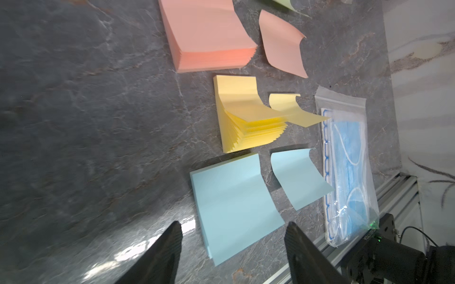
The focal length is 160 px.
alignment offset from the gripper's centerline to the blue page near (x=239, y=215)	right 8 mm; down 42 mm
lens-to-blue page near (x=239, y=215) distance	154 mm
